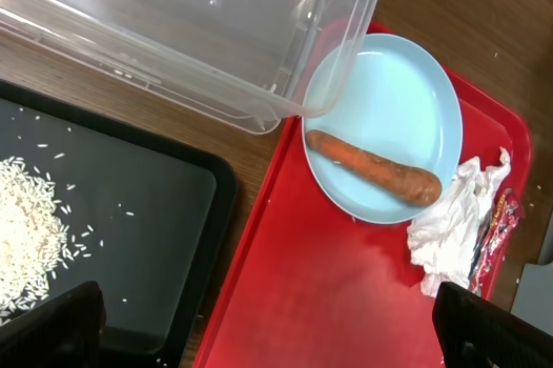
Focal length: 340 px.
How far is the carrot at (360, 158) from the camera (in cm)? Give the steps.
Actual span ≈ 14.0 cm
Edge pixels: (308, 132), (438, 197)
Span in the image = √((438 − 308)² + (197 − 132)²) = 145 px
Depth = focal length × actual span ÷ span in the image = 340 × 14.0 ÷ 145 = 32.8 cm
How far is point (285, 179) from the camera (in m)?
0.32
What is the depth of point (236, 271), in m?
0.30
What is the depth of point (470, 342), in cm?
7.9
